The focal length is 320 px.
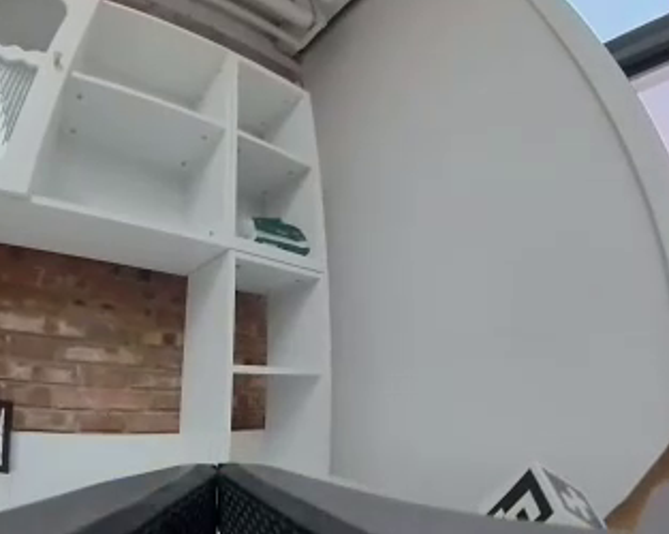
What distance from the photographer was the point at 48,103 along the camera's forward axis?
0.428 m

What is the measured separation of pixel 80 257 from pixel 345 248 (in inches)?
38.37

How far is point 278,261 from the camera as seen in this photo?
2.578 feet

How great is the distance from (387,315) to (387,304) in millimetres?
37

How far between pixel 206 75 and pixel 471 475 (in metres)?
1.468

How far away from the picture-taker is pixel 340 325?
1276 mm

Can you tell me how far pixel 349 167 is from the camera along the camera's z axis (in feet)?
4.658

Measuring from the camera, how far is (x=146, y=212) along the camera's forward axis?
79.5cm

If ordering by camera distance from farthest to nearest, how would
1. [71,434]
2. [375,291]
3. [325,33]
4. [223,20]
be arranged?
[325,33] > [223,20] > [375,291] > [71,434]

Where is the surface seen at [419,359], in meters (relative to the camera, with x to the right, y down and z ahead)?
(0.280, 0.289, 1.048)

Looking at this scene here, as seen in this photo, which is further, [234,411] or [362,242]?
[362,242]

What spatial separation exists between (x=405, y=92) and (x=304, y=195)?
0.685 meters

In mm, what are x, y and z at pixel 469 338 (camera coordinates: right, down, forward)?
(402, 201, 971)

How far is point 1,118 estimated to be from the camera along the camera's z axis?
1.177 ft

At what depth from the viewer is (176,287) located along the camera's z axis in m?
0.877

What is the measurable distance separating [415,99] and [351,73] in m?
0.445

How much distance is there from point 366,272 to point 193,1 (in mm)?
1514

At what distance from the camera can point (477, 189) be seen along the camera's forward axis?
3.441 feet

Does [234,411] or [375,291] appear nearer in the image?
[234,411]

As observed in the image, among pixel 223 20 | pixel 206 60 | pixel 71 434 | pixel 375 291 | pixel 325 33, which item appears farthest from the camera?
pixel 325 33

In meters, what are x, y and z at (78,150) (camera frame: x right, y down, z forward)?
(-0.665, -0.346, 0.671)

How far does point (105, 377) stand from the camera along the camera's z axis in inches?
25.64

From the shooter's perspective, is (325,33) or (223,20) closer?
(223,20)
